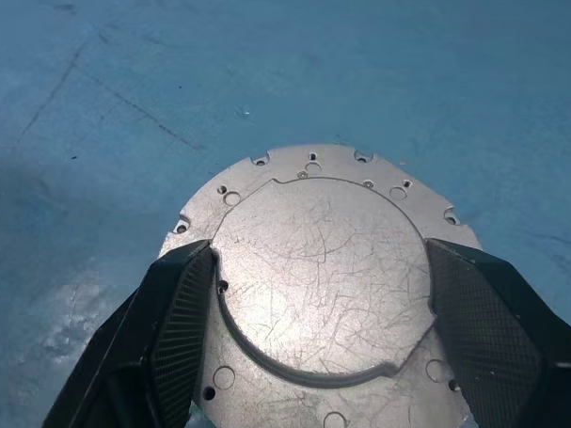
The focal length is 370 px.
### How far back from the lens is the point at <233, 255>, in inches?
Approximately 3.9 inches.

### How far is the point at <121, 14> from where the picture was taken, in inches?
Approximately 8.4 inches.

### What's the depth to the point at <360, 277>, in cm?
Approximately 9.6 centimetres.

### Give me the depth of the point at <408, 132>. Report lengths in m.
Approximately 0.180 metres.

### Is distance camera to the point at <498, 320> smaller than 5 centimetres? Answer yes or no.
No.

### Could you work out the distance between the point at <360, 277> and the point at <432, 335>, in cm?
Approximately 2.2 centimetres.

